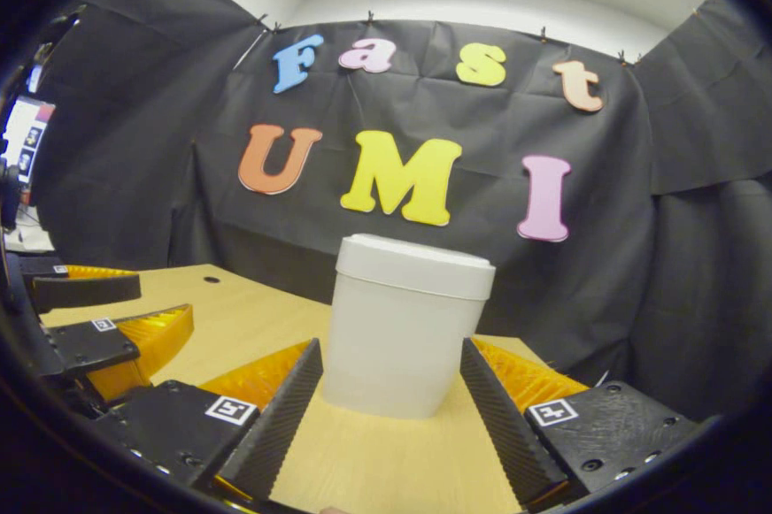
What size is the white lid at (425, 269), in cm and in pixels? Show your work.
Actual span: about 18.1 cm
Edge pixels: (340, 252), (491, 282)
Apparent span = sqrt((491 - 340)^2 + (282 - 252)^2) = 154 px
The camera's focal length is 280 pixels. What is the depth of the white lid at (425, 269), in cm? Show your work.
Depth = focal length * actual span / apparent span = 280 * 18.1 / 154 = 32.9 cm
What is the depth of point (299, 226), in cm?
89.4
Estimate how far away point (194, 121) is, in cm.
89.0
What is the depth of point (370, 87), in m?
0.943
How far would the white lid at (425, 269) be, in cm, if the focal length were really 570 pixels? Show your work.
Depth = focal length * actual span / apparent span = 570 * 18.1 / 154 = 67.0 cm
